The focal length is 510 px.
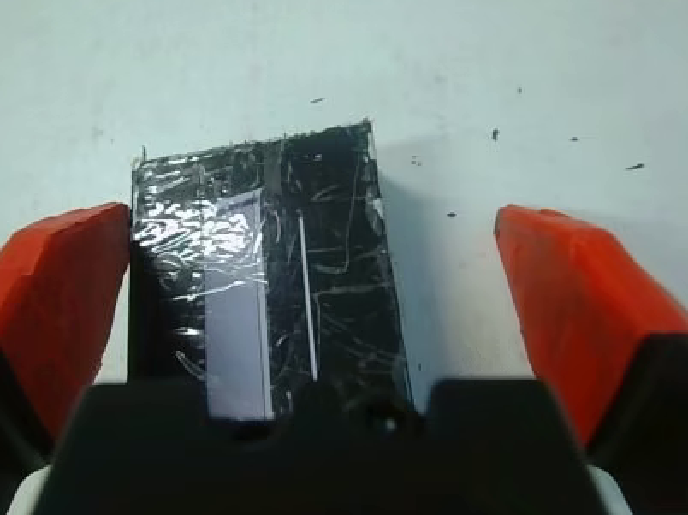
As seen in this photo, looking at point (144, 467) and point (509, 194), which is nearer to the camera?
point (144, 467)

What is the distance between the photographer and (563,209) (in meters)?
0.116

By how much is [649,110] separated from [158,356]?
0.118m

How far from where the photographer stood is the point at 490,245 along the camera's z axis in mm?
119

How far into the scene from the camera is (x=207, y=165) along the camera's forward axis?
115mm

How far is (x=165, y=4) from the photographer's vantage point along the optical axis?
0.156 m

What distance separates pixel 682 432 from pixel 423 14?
111 millimetres

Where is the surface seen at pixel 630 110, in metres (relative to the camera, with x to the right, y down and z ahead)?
(0.063, -0.032, 0.118)

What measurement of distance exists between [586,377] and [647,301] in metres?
0.016

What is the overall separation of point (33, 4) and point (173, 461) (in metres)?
0.178

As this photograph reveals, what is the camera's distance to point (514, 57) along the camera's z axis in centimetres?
12.7

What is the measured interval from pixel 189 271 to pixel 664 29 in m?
0.120

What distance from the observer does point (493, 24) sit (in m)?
0.131

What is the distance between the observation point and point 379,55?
5.37 inches

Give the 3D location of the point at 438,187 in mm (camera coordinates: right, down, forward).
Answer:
(23, -17, 124)

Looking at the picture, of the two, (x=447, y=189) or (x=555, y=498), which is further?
(x=447, y=189)

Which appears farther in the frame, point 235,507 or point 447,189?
point 447,189

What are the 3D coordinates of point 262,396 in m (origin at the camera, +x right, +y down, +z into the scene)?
(-0.016, 0.026, 0.097)

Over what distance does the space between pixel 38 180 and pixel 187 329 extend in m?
0.079

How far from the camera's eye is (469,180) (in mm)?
123

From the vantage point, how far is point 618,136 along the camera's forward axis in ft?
0.383
